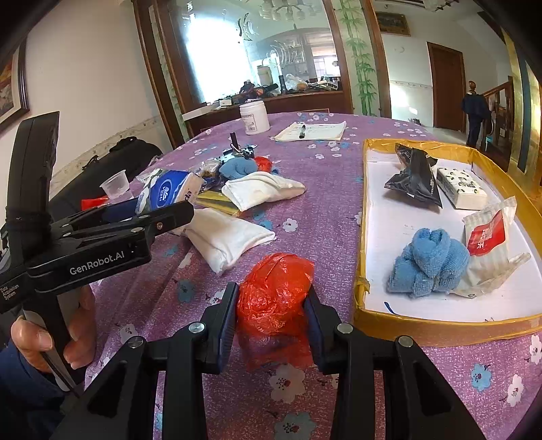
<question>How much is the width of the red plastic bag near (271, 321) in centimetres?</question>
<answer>3.3 cm</answer>
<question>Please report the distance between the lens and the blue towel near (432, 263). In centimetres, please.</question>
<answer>9.4 cm</answer>
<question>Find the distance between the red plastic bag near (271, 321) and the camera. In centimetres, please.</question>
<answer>9.3 cm</answer>
